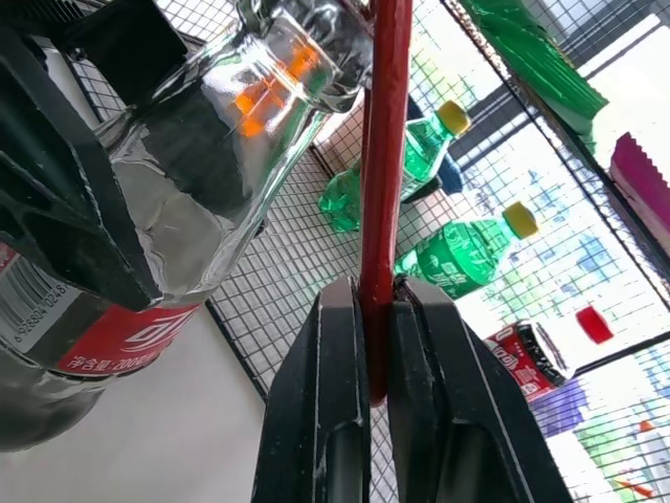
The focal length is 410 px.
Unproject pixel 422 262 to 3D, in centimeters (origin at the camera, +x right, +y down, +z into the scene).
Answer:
(7.9, 0.9, 35.5)

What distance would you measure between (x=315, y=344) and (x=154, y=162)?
0.060m

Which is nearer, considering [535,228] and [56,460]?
[56,460]

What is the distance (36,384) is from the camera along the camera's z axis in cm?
12.0

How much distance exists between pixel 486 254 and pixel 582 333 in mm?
93

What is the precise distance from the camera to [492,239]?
0.344 m

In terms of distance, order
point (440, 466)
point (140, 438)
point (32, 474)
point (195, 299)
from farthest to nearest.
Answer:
point (140, 438) → point (32, 474) → point (195, 299) → point (440, 466)

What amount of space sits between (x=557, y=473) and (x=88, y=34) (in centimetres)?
15.2

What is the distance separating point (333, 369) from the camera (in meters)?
0.066

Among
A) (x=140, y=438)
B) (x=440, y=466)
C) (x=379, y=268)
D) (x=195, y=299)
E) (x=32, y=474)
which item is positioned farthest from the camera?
(x=140, y=438)

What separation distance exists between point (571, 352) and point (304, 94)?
316 mm

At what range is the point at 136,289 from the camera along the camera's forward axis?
0.088 m

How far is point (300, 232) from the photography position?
365mm

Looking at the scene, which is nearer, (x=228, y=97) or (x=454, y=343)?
(x=454, y=343)

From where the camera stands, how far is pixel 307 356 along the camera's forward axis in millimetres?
70

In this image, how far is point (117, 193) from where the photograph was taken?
0.082 meters

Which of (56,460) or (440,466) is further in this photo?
(56,460)

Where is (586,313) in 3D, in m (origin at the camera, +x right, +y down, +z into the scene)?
(0.196, 0.047, 0.312)

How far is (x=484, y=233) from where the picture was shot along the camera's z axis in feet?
1.139

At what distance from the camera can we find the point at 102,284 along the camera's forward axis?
85 mm

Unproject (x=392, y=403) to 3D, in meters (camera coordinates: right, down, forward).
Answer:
(0.012, 0.028, 0.076)

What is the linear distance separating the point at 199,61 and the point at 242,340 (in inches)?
6.95

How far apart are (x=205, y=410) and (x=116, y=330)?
118 mm
